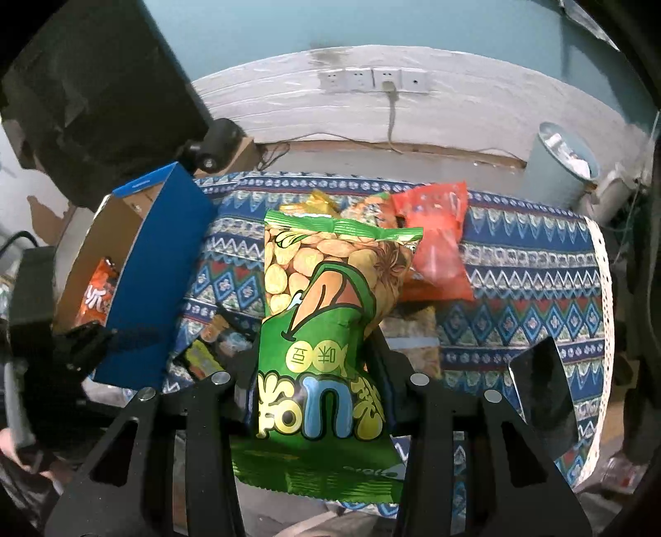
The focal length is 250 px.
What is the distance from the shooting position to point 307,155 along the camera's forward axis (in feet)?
3.070

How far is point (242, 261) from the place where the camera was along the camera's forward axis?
326 mm

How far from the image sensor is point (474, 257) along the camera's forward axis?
27.4 cm

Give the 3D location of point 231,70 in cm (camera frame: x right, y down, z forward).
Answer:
(-30.9, -68.4, 65.1)

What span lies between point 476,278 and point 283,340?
0.900 ft

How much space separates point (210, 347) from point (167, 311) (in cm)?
9.9

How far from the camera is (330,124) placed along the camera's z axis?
32.41 inches

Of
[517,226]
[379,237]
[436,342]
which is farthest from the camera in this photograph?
[517,226]

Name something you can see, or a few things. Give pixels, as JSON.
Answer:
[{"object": "black slab", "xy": [541, 388]}, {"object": "grey bin", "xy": [566, 161]}]

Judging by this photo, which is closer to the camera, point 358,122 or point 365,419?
point 365,419

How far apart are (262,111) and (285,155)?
0.689ft

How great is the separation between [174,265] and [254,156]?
793 mm

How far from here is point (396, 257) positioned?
4.01 inches

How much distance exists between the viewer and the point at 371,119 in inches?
29.92

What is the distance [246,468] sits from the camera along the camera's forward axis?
2.40 inches

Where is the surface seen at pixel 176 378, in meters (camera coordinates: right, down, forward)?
(-0.181, 0.139, 0.264)

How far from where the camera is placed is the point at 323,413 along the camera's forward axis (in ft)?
0.210

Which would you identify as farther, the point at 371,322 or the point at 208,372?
the point at 208,372
